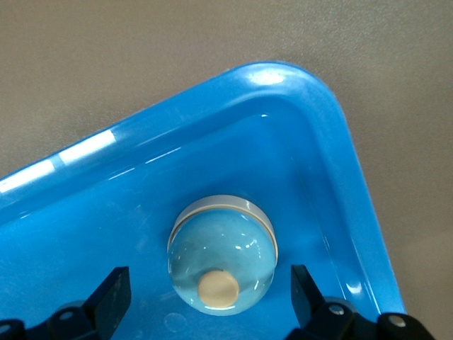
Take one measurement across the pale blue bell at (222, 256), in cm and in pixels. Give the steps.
Real span ≈ 6.3 cm
Edge pixels: (222, 195), (222, 315)
Span in pixels = 315 - 195 = 120 px
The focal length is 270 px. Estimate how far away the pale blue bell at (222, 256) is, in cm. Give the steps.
Depth = focal length * real span / span in pixels = 270 * 6.3 / 120 = 14.2 cm
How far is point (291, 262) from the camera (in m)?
0.17
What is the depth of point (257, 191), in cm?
15.9
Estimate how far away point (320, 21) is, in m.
0.14
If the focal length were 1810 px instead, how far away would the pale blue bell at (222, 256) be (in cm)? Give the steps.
Depth = focal length * real span / span in pixels = 1810 * 6.3 / 120 = 95.0 cm
